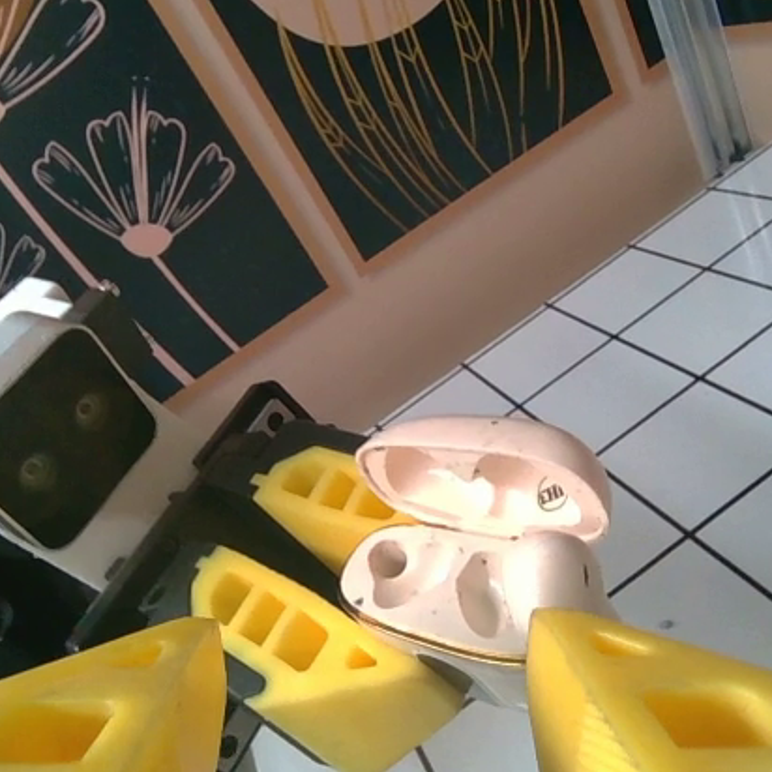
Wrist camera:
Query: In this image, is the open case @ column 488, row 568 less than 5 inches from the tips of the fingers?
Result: yes
